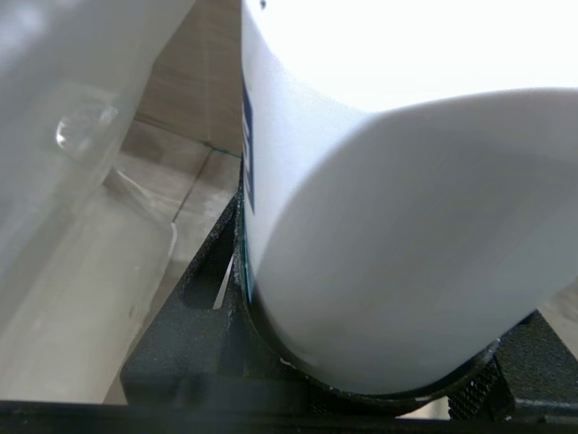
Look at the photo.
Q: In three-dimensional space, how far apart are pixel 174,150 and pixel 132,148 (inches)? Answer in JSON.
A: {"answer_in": 2.6}
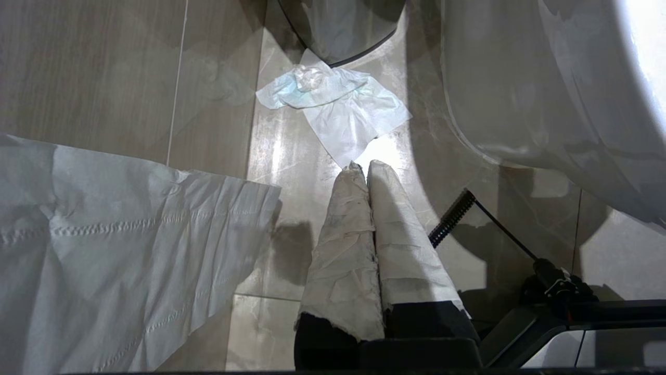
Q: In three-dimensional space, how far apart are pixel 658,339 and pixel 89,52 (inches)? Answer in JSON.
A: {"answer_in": 23.3}
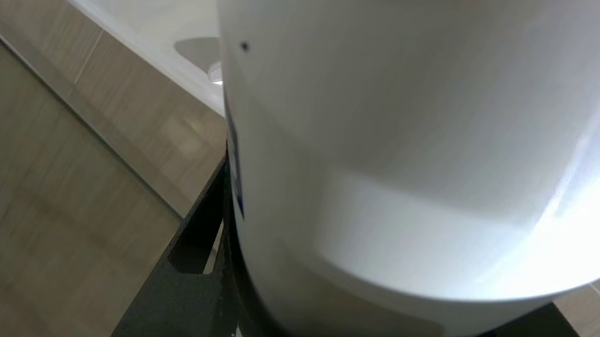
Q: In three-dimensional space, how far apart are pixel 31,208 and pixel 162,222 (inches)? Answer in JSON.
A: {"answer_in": 11.7}
